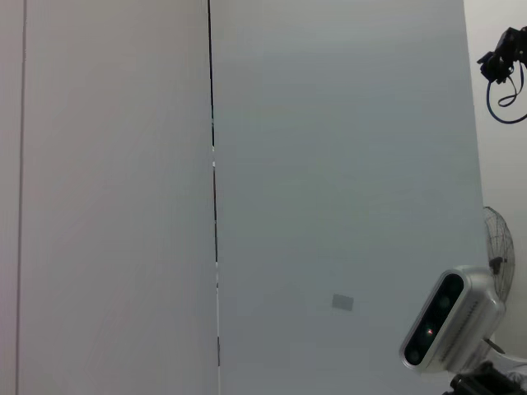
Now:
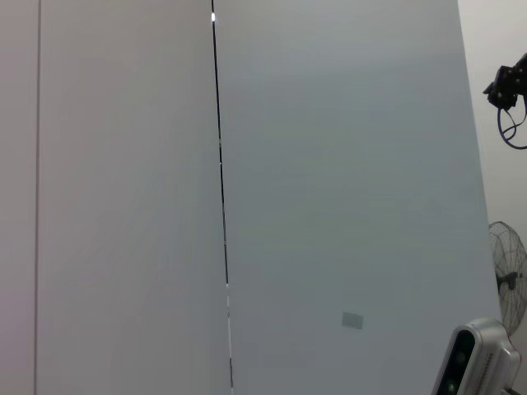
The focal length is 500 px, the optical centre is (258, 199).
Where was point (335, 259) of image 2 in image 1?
[327, 241]
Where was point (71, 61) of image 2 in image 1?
[58, 25]
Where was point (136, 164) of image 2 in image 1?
[125, 137]
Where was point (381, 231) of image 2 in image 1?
[374, 214]
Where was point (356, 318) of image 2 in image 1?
[347, 301]
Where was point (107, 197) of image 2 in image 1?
[95, 170]
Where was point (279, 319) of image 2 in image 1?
[268, 300]
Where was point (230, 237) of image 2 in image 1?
[220, 216]
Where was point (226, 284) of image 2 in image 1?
[216, 263]
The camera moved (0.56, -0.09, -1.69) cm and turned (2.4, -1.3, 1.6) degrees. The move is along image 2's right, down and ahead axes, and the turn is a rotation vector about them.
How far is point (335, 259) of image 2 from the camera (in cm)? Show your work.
Match in image 1: (327, 241)
Lens distortion: small
Without the rotation = (327, 241) rotated by (-2.4, 1.3, -1.6) degrees = (340, 260)
Shift in x = 340 - 335 = 5 px, too small to triangulate
Estimated depth ≈ 76.4 cm
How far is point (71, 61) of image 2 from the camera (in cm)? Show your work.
Match in image 1: (58, 25)
Lens distortion: small
Without the rotation = (58, 25) rotated by (-2.4, 1.3, -1.6) degrees = (69, 55)
Shift in y = 55 - 61 = -6 px, too small to triangulate
Estimated depth ≈ 52.4 cm
